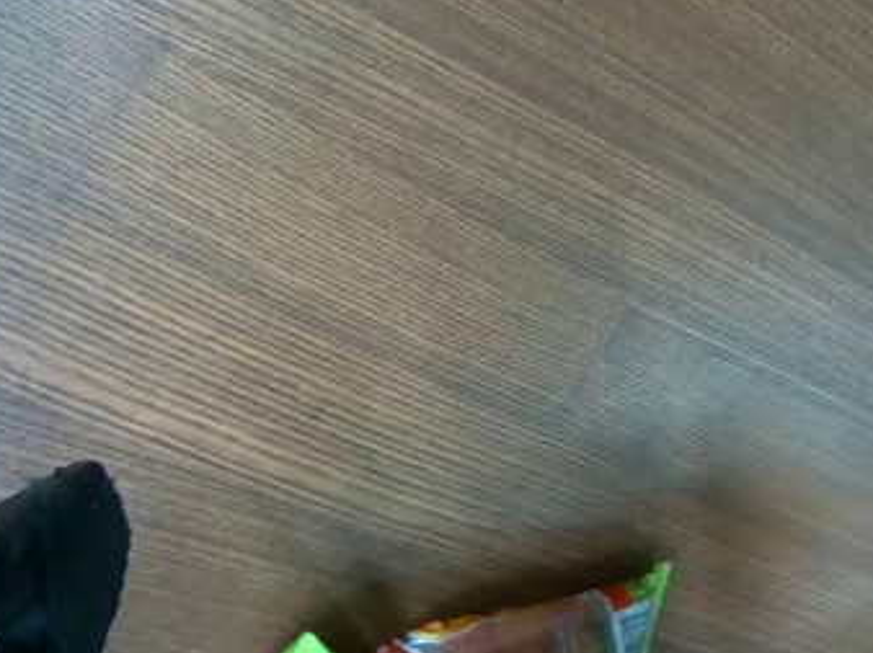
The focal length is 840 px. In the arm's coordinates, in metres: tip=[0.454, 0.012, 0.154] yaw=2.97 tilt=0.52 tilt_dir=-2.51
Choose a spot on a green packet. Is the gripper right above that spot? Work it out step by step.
Green packet: at (579, 633)
Where the gripper would land: (333, 275)
Offset right in the image: about 0.074 m
Offset up in the image: about -0.118 m
Image right, in the arm's axes = (cos(yaw), sin(yaw)) = (cos(2.97), sin(2.97)) = (-0.985, 0.171)
Image up, in the arm's axes = (-sin(yaw), cos(yaw)) = (-0.171, -0.985)
Move = offset right * image right + offset up * image up = 0.074 * (-0.985, 0.171) + (-0.118) * (-0.171, -0.985) = (-0.053, 0.129) m
New position = tip + move = (0.454, 0.012) + (-0.053, 0.129) = (0.401, 0.141) m
Length of the move = sqrt((-0.053)^2 + 0.129^2) = 0.139 m
Lined up (within 0.02 m)? 0.139 >= 0.02, so no
